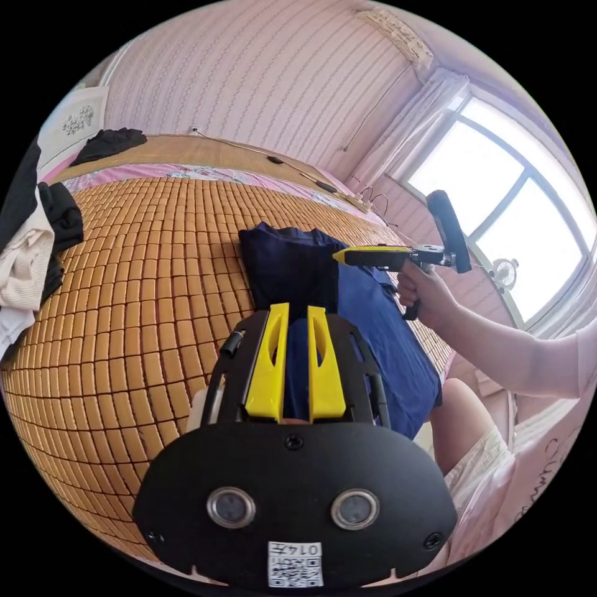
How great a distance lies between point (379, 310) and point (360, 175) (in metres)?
2.027

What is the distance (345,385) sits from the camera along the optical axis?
69 millimetres

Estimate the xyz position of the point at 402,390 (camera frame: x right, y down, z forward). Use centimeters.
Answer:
(22.6, 19.4, 32.8)

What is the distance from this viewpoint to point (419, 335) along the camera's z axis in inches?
19.83

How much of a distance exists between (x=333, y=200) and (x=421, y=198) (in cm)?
130.9

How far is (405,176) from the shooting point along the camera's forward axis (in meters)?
1.560

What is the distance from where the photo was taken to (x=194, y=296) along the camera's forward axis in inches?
9.76

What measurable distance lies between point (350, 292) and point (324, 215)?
0.455 metres

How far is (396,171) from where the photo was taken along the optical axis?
1.512m

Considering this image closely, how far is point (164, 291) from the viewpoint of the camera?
224 mm

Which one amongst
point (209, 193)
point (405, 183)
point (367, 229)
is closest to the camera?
point (209, 193)

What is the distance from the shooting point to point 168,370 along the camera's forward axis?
0.564 feet

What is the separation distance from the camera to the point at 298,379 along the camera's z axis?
0.246 metres

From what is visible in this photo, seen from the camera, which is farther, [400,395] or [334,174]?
[334,174]

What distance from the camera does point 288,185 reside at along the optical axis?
2.556 feet

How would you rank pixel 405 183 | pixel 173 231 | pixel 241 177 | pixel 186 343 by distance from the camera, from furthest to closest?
1. pixel 405 183
2. pixel 241 177
3. pixel 173 231
4. pixel 186 343

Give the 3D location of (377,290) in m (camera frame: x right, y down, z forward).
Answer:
(0.235, -0.044, 0.514)

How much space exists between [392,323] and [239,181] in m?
0.756

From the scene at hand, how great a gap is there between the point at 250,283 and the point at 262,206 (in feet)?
1.138

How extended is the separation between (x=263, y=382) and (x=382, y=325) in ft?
1.373

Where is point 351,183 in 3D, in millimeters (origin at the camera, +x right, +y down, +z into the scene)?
(600, -1474, 1802)

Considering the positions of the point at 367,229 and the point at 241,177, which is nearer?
the point at 241,177

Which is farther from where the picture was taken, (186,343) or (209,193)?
(209,193)
